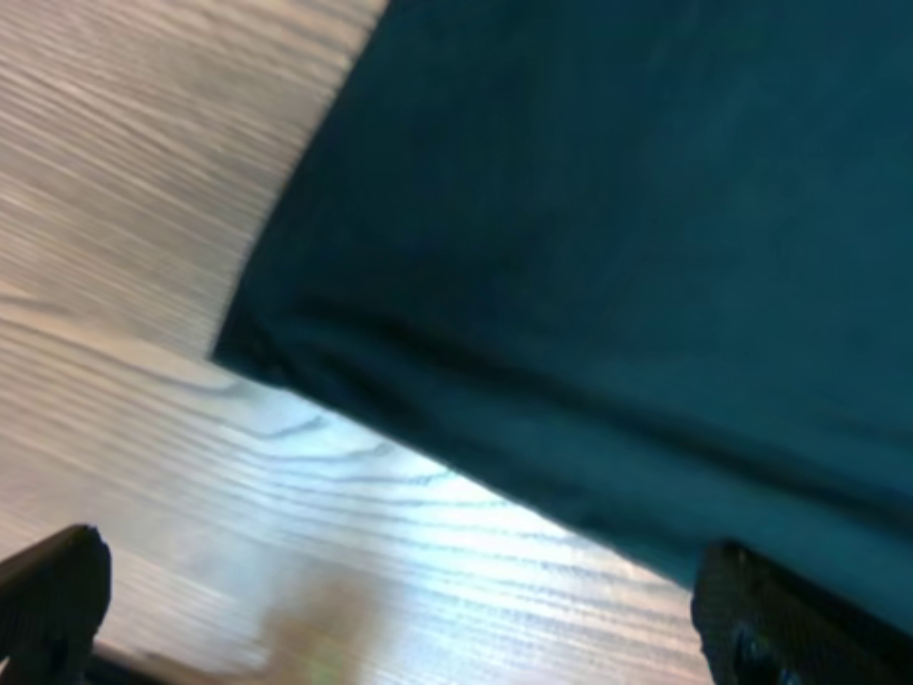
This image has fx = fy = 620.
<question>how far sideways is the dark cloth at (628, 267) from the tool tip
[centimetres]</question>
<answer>8.3 centimetres right</answer>
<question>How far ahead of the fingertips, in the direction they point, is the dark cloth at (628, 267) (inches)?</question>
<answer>around 5.8 inches</answer>
